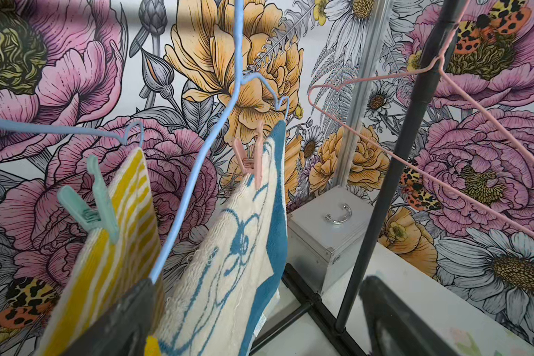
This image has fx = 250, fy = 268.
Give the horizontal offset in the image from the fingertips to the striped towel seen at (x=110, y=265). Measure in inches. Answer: left: 4.1
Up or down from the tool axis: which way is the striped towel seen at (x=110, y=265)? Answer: down
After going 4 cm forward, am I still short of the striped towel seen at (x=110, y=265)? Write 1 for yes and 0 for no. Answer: 1
